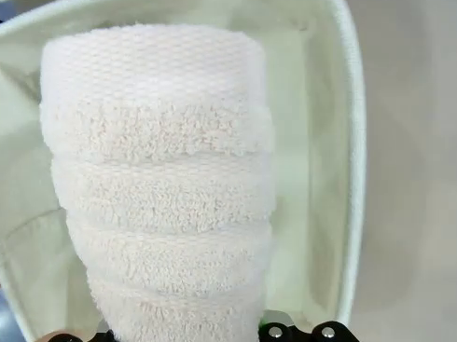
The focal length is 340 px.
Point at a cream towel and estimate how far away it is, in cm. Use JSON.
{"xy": [164, 205], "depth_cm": 8.1}
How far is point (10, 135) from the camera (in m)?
0.214
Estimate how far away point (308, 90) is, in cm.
23.9
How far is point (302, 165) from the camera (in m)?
0.262
